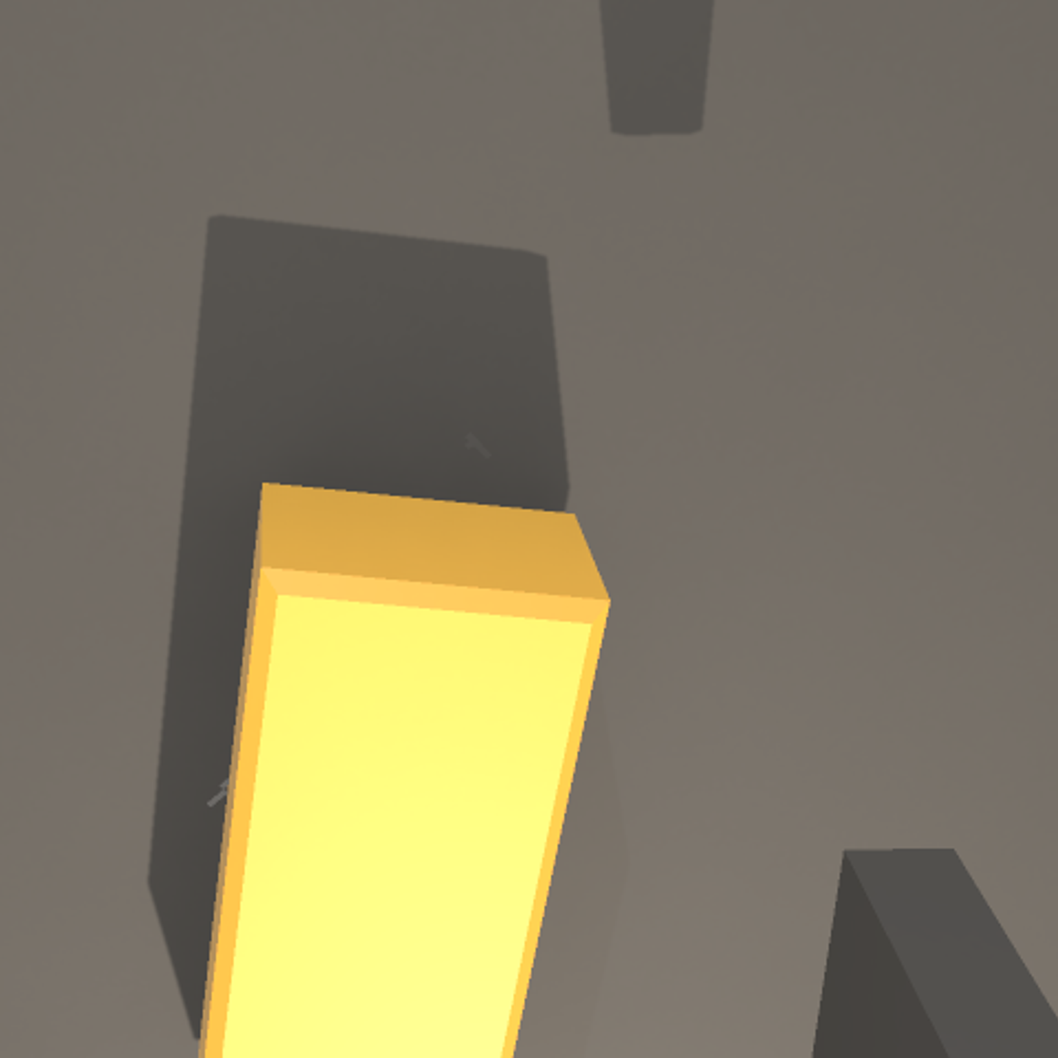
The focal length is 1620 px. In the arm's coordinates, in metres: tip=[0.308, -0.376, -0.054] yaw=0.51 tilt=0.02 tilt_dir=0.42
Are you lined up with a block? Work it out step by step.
Block: at (397, 774)
Where the gripper would land: (311, 775)
Error right in the image ≈ 0.006 m
Error up in the image ≈ 0.000 m
Image right, in the arm's axes = (cos(yaw), sin(yaw)) = (cos(0.51), sin(0.51)) = (0.873, 0.488)
Image up, in the arm's axes = (-sin(yaw), cos(yaw)) = (-0.488, 0.873)
Move = error right · image right + error up · image up = 0.006 · (0.873, 0.488) + 0.000 · (-0.488, 0.873) = (0.005, 0.003) m
Goal = tip + move = (0.308, -0.376) + (0.005, 0.003) = (0.313, -0.373) m
Length of the move = √(0.005² + 0.003²) = 0.006 m
Lined up (within 0.02 m)? 0.006 < 0.02, so yes
